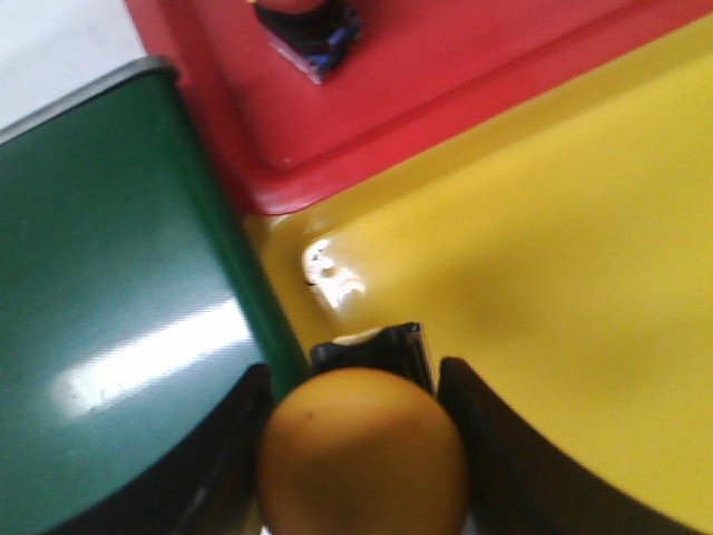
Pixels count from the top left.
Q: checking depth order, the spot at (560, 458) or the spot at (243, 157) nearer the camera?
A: spot at (560, 458)
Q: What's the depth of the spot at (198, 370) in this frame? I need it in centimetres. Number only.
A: 19.2
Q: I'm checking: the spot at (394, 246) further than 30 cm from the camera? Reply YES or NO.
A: NO
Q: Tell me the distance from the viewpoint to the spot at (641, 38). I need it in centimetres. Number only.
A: 22.8
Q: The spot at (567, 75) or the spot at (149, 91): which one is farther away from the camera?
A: spot at (567, 75)
